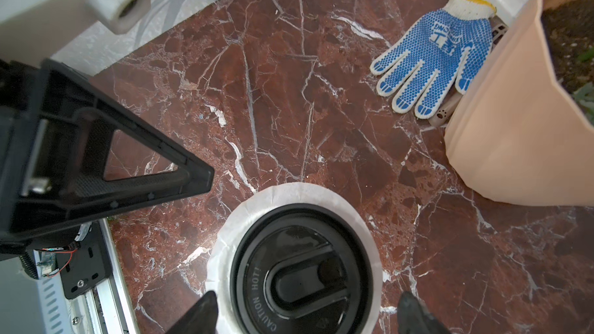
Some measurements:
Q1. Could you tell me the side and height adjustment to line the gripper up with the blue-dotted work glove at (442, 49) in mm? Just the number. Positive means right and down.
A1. 214, -98

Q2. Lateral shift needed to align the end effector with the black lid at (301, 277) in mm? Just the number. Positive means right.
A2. -4

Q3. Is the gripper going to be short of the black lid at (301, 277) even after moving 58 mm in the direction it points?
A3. nope

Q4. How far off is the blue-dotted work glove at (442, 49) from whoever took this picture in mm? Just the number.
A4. 350

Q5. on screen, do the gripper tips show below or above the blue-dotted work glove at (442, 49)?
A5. below

